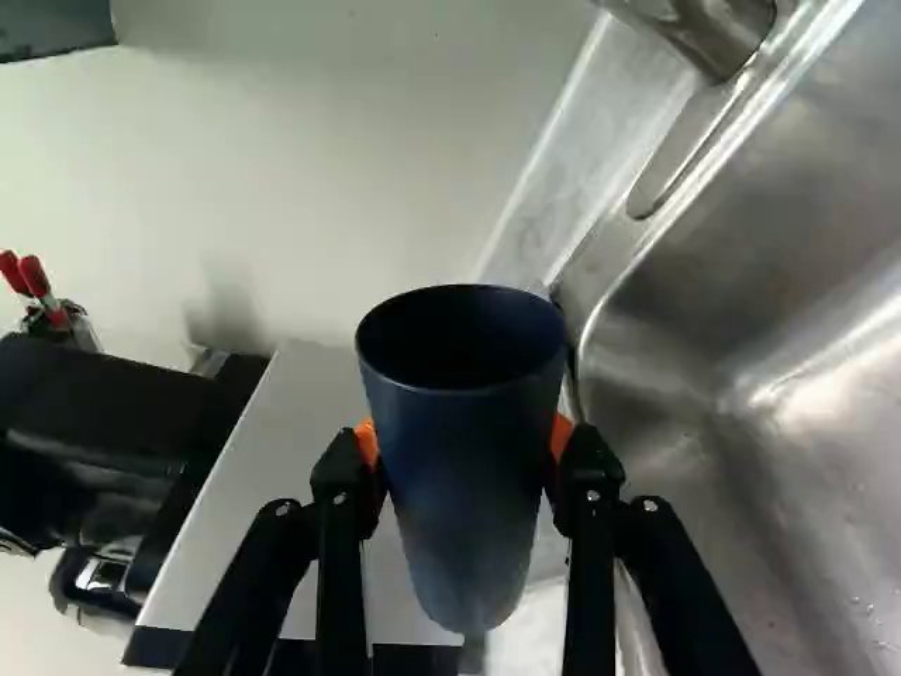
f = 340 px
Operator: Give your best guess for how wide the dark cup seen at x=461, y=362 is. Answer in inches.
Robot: 2.4 in
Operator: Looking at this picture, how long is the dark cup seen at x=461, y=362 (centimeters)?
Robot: 16.1 cm
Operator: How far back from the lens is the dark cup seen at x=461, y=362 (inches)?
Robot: 7.2 in
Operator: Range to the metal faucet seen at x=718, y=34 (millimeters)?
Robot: 212 mm
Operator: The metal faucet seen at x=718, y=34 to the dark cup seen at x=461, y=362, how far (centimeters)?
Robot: 27.5 cm
